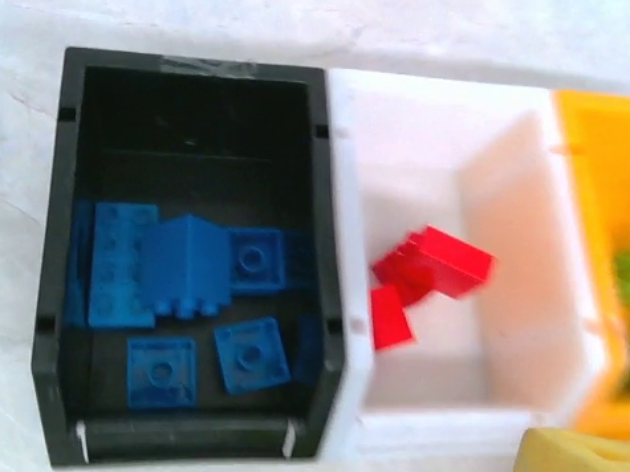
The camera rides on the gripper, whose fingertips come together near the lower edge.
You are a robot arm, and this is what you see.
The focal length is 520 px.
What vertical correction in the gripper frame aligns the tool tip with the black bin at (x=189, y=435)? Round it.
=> 9 cm down
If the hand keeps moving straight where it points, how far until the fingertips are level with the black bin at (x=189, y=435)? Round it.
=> approx. 10 cm
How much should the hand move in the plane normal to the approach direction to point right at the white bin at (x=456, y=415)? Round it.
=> 10 cm right, then 10 cm down
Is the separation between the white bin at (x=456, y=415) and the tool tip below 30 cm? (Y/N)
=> Y
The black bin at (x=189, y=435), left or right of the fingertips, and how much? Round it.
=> 3 cm left
